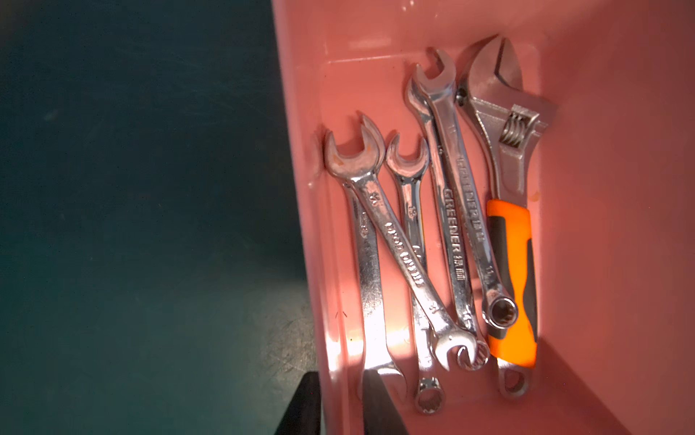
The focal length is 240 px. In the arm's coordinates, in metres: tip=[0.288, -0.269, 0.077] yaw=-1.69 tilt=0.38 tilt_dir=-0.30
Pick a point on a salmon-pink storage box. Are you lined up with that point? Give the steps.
Salmon-pink storage box: pixel (606, 55)
Where the gripper would land: (339, 306)
Gap right in the image ≈ 0.122 m
Gap up in the image ≈ 0.119 m
Image right, in the arm's axes = (cos(yaw), sin(yaw)) = (cos(-1.69), sin(-1.69)) = (-0.119, -0.993)
Image up, in the arm's axes = (-sin(yaw), cos(yaw)) = (0.993, -0.119)
Move = gap right · image right + gap up · image up = 0.122 · (-0.119, -0.993) + 0.119 · (0.993, -0.119) = (0.104, -0.135) m
Target = tip + move = (0.288, -0.269) + (0.104, -0.135) = (0.392, -0.404) m
Distance to move = √(0.104² + (-0.135)²) = 0.170 m
Lined up (within 0.02 m)? 0.170 ≥ 0.02, so no
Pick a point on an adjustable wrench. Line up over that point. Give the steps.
Adjustable wrench: pixel (510, 116)
Where the gripper would land: (339, 306)
Gap right in the image ≈ 0.093 m
Gap up in the image ≈ 0.100 m
Image right, in the arm's axes = (cos(yaw), sin(yaw)) = (cos(-1.69), sin(-1.69)) = (-0.119, -0.993)
Image up, in the arm's axes = (-sin(yaw), cos(yaw)) = (0.993, -0.119)
Move = gap right · image right + gap up · image up = 0.093 · (-0.119, -0.993) + 0.100 · (0.993, -0.119) = (0.088, -0.104) m
Target = tip + move = (0.288, -0.269) + (0.088, -0.104) = (0.376, -0.373) m
Distance to move = √(0.088² + (-0.104)²) = 0.136 m
Lined up before the move (within 0.02 m)? 0.136 ≥ 0.02, so no
